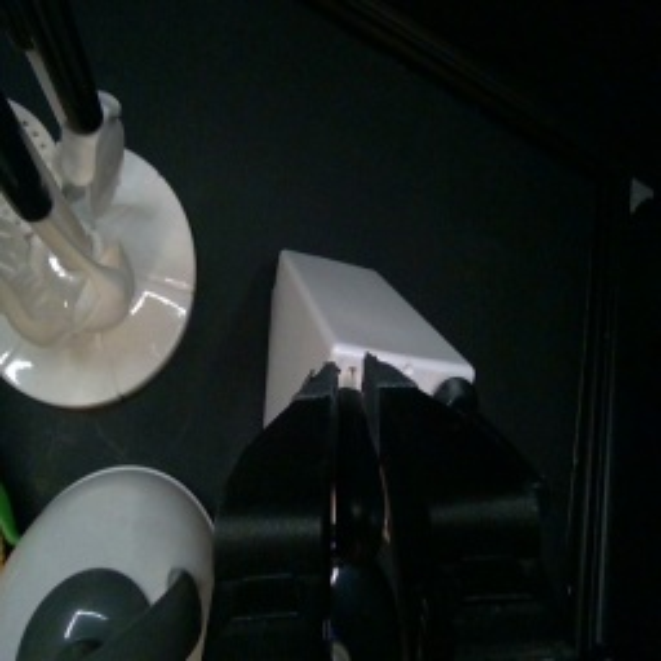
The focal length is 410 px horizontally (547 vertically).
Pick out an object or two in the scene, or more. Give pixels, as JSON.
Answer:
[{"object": "cleaver", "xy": [362, 324]}, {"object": "round white plate", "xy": [130, 324]}]

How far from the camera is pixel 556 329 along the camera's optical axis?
0.36 m

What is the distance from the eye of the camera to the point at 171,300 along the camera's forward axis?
272 millimetres

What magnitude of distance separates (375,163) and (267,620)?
0.31 metres

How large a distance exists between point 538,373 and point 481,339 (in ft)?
0.19

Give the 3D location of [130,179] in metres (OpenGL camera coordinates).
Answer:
(-0.137, 0.078, -0.277)

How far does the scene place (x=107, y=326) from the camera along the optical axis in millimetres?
218

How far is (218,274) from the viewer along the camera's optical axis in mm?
293

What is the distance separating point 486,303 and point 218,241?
8.78 inches

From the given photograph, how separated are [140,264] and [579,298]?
1.216 feet

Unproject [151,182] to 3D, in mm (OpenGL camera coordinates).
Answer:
(-125, 78, -281)

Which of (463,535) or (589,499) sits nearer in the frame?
(463,535)

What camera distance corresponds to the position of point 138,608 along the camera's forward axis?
0.18 meters

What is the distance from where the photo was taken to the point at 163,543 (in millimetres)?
209

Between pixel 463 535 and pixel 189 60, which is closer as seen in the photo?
pixel 463 535

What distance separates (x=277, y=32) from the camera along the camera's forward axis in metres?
0.34

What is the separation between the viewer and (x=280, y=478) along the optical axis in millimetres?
79

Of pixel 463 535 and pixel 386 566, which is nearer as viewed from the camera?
pixel 463 535
